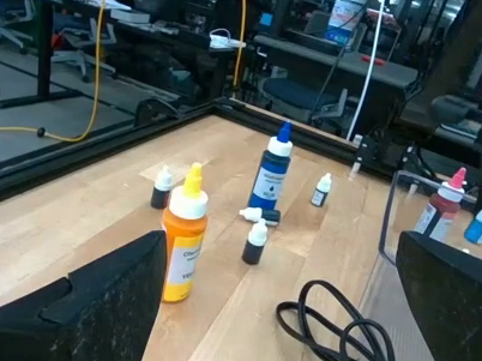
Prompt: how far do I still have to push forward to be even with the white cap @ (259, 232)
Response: 0.259 metres

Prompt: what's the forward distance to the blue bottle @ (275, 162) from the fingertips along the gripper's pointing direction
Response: 0.329 metres

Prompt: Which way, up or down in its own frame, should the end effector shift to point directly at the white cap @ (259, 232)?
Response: down

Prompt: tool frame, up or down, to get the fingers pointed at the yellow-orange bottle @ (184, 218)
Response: down

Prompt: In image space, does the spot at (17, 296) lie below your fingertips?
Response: yes

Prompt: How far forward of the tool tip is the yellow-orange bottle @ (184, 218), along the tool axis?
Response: 0.169 metres

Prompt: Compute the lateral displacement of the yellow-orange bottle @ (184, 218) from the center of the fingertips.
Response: left by 0.051 metres

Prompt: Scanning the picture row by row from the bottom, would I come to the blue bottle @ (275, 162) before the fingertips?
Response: no

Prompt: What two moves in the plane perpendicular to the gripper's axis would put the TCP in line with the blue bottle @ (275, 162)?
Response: right by 0.031 metres / down by 0.077 metres

